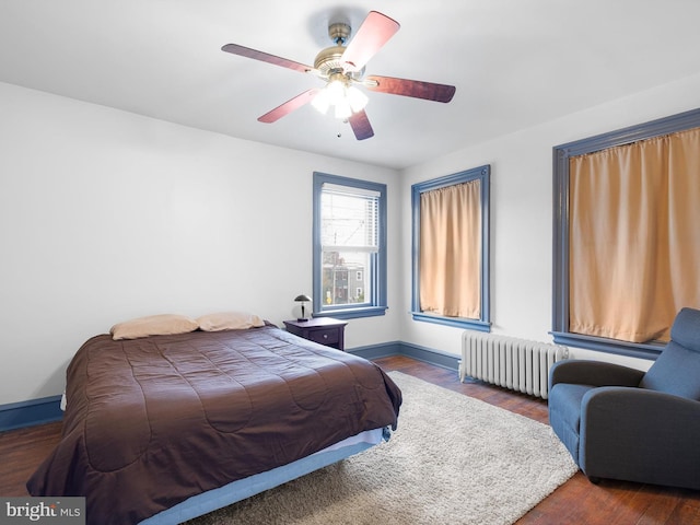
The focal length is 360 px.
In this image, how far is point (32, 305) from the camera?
9.62ft

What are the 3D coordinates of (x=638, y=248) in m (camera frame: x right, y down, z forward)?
(2.31, -0.11, 2.90)

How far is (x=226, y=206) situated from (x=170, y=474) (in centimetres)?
286

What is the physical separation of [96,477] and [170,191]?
2774mm

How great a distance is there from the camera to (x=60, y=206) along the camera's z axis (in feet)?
9.93

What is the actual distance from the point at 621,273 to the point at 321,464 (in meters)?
2.80

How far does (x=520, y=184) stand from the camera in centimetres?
376

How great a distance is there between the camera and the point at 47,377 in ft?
9.80

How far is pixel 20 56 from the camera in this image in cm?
245

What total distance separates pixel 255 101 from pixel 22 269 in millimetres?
2310

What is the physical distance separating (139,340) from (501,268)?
3.55 metres

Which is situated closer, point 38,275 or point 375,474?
point 375,474

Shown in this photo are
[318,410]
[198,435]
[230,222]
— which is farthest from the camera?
[230,222]

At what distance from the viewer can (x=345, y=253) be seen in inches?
190

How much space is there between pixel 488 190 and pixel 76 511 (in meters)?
4.09

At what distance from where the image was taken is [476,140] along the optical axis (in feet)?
13.3

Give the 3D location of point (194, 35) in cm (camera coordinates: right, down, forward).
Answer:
(-94, -137, 219)

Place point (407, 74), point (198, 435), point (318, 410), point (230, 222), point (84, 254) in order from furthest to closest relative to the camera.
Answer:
point (230, 222)
point (84, 254)
point (407, 74)
point (318, 410)
point (198, 435)

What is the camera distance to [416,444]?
8.56 feet

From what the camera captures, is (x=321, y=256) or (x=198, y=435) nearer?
(x=198, y=435)

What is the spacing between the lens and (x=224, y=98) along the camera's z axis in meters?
3.02

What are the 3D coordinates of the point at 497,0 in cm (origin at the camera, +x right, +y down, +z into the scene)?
(77, -137, 189)

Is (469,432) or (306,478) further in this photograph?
(469,432)
